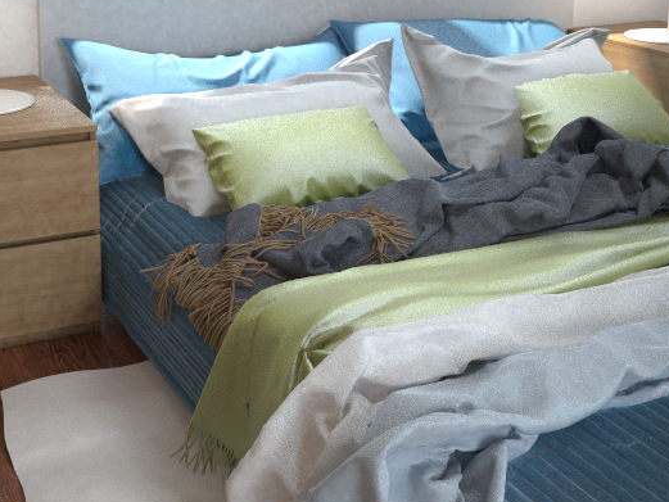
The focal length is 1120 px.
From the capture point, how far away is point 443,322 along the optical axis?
1849 mm

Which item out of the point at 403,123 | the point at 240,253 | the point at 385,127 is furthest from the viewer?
the point at 403,123

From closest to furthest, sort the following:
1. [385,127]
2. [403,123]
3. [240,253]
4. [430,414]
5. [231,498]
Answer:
[430,414], [231,498], [240,253], [385,127], [403,123]

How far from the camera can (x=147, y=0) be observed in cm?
312

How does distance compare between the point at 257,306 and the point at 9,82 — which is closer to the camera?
the point at 257,306

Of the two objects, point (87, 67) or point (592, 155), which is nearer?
point (592, 155)

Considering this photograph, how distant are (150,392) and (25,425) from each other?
27cm

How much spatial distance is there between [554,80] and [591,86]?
3.9 inches

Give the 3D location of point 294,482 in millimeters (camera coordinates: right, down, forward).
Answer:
(-60, 327, 1721)

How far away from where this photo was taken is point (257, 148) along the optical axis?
2612 mm

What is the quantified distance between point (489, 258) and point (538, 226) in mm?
178

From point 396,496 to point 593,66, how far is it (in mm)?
2007

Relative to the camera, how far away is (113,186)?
2893 millimetres

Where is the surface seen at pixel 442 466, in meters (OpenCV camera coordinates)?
(0.14, 0.28, 1.61)

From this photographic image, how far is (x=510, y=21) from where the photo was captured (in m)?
3.63

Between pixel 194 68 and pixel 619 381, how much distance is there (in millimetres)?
1608

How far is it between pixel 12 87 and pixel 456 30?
54.7 inches

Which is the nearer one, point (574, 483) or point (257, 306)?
point (574, 483)

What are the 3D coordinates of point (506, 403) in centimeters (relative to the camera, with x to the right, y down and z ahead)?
(24, 21, 169)

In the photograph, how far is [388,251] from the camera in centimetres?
230

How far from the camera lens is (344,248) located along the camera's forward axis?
2.30 m

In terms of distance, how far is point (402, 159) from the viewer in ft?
9.51

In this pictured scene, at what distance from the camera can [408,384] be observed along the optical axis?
177cm
